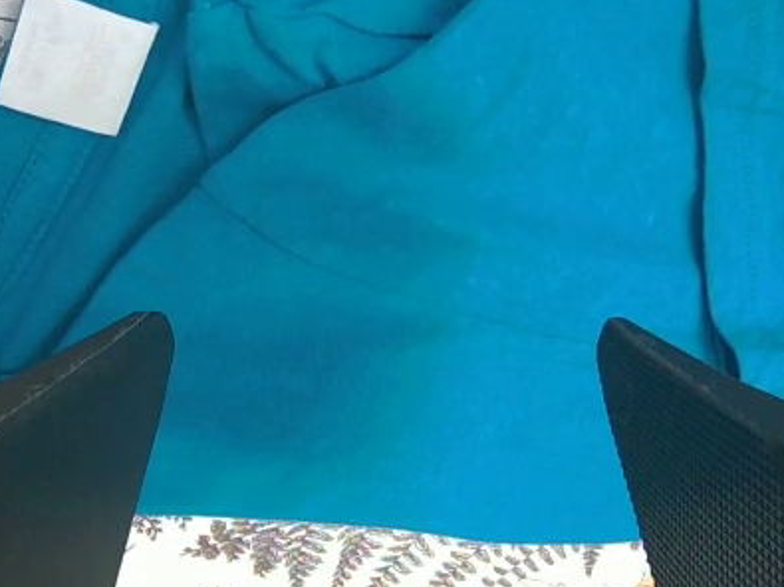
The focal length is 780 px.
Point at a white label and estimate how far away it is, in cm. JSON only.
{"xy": [76, 54], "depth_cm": 14.9}
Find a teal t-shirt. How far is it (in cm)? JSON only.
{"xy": [540, 52], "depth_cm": 17.8}
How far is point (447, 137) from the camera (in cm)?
17.8
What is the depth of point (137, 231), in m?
0.170
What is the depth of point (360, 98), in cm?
16.5
